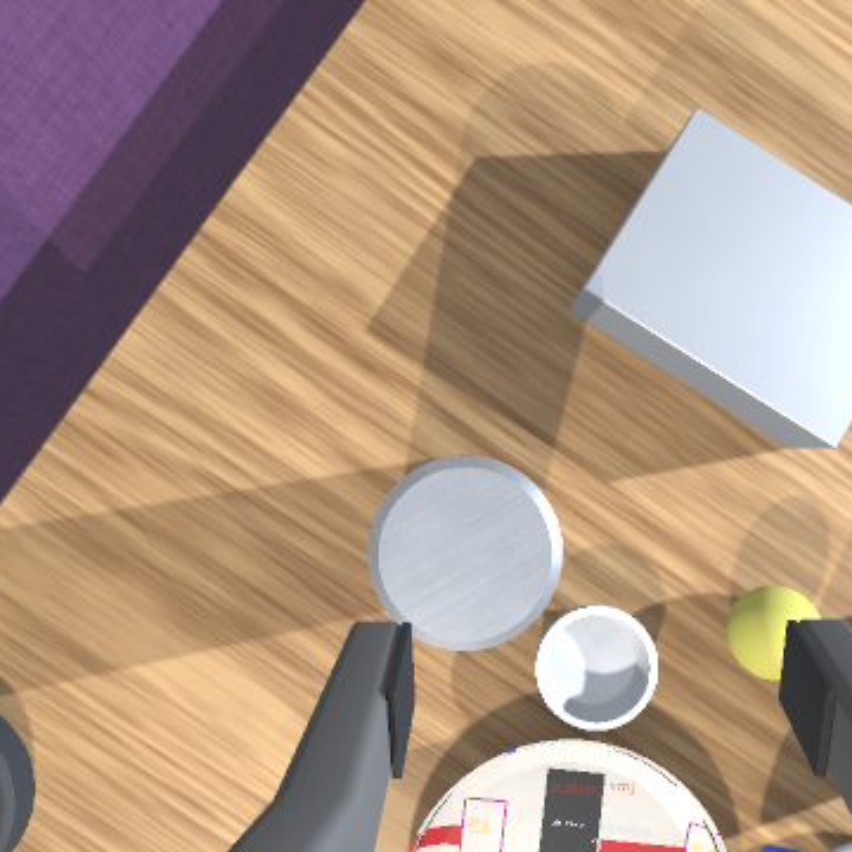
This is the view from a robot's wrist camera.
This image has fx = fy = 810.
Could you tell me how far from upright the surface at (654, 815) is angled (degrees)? 88°
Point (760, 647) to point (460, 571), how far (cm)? 16.3 cm
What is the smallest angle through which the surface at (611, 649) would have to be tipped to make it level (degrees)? 0°
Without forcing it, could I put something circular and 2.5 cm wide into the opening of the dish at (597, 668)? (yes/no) yes
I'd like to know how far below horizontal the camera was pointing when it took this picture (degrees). 87°
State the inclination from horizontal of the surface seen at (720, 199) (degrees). 0°
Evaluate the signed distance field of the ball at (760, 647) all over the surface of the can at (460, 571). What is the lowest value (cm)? 9.6 cm
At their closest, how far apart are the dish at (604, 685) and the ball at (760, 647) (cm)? 3.4 cm
